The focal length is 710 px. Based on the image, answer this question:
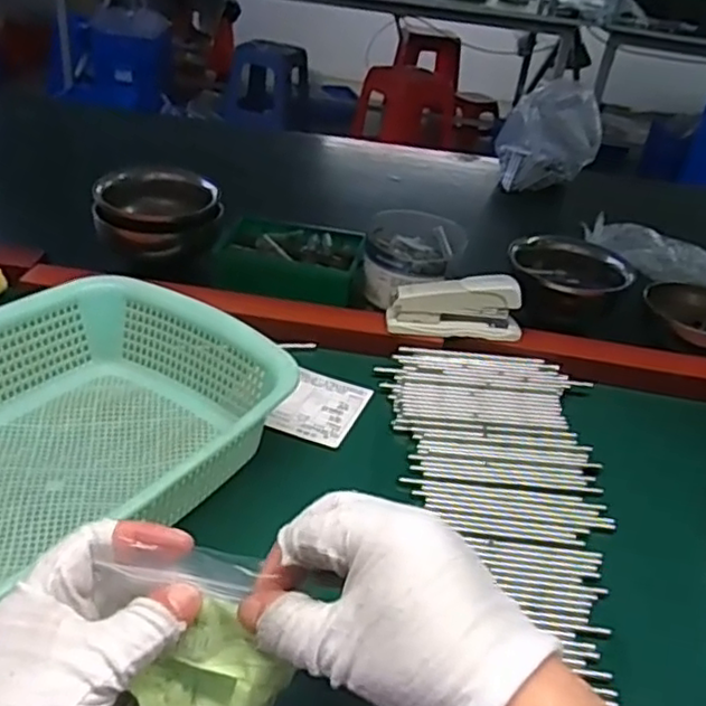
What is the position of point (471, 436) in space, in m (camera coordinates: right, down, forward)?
(0.095, 0.067, 0.570)

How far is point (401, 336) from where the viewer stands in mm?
660

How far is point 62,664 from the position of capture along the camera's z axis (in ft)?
0.885

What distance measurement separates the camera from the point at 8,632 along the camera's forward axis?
0.281m

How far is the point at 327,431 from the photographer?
569mm

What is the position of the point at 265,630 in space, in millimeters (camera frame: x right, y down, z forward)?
(-35, 111, 286)

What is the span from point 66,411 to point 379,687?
1.231ft

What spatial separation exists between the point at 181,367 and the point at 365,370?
16.0 cm

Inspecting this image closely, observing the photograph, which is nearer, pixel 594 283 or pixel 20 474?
pixel 20 474

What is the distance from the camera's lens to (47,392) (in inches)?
21.94

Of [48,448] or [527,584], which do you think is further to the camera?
[48,448]

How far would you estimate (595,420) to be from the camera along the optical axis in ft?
2.043

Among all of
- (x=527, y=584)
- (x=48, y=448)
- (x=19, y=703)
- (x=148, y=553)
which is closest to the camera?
(x=19, y=703)

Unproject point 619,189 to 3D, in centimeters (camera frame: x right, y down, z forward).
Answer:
(40.2, -24.6, 107.3)

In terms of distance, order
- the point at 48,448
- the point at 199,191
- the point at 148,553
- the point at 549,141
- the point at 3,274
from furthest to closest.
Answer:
the point at 549,141, the point at 199,191, the point at 3,274, the point at 48,448, the point at 148,553

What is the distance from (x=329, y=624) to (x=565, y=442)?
0.351 m

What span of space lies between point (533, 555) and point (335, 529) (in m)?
0.237

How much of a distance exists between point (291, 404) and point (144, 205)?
332 mm

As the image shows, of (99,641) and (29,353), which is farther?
(29,353)

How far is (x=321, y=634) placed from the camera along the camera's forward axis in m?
0.274

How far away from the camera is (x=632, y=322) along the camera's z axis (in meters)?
0.728

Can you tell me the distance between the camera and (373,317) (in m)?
0.690

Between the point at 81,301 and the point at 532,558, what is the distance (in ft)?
1.275
